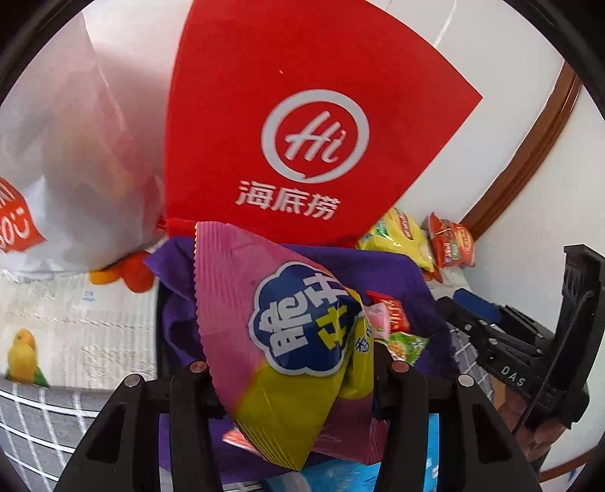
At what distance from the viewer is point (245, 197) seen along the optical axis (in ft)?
0.64

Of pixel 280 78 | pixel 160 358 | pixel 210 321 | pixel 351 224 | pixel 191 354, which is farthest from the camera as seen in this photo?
pixel 351 224

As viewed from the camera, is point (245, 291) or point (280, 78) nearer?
point (245, 291)

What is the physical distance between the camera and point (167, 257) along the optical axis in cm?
18.4

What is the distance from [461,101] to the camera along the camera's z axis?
4.83 inches

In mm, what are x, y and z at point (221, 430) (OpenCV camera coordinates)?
(-62, 134, 144)

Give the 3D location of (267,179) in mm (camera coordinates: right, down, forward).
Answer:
(-26, -69, 183)

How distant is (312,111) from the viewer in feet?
0.46

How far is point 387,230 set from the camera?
325mm

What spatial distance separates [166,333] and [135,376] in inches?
3.61

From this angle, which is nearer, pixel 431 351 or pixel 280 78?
pixel 280 78

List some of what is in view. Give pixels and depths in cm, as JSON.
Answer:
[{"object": "snack pouch", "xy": [287, 341], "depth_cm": 7.0}]

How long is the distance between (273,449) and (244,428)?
0.049 ft

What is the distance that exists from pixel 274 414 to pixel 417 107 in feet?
0.70

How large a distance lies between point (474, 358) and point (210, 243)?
1.507ft

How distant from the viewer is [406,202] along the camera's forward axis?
1.396ft

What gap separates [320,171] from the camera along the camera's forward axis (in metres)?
0.18

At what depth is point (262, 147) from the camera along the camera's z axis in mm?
157
